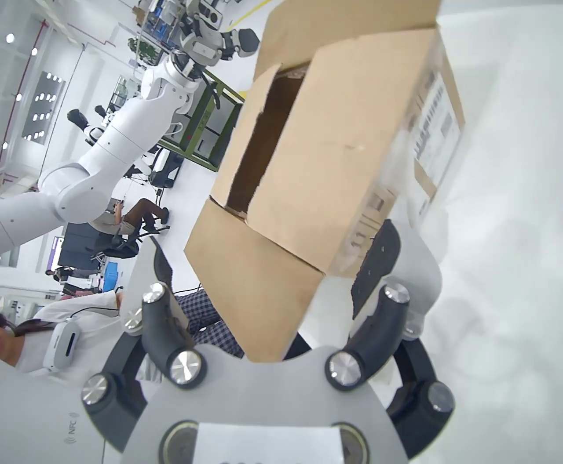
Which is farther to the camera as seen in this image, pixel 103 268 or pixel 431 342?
pixel 103 268

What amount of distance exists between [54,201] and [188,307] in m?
0.618

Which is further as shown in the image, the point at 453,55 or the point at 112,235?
the point at 112,235

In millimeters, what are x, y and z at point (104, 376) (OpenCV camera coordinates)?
(-52, 49, 62)

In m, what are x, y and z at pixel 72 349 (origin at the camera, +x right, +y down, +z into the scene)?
(-0.693, 0.443, 0.687)

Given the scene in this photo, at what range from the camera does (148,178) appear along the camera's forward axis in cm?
310.9

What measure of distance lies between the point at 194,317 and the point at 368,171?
909 millimetres

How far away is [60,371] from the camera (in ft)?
2.165

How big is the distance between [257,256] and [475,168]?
11.66 inches

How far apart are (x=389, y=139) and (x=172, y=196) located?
10.740 ft

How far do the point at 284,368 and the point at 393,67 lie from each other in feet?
0.785

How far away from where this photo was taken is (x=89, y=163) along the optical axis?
0.439 meters

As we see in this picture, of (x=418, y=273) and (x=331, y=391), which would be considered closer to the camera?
(x=331, y=391)

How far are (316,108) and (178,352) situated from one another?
24.8 centimetres

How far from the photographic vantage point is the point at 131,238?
267.0cm

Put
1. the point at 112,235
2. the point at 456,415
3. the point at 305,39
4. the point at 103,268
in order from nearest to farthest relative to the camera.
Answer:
1. the point at 456,415
2. the point at 305,39
3. the point at 112,235
4. the point at 103,268

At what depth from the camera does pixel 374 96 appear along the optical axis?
0.185 meters

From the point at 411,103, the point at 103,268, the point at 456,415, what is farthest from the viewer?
the point at 103,268

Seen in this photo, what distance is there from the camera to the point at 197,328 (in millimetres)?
882

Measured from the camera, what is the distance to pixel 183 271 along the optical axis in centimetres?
222.9

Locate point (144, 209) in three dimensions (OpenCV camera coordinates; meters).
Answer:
(-1.641, -0.177, 2.711)

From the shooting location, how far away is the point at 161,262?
0.099 meters

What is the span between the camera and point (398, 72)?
0.565 feet
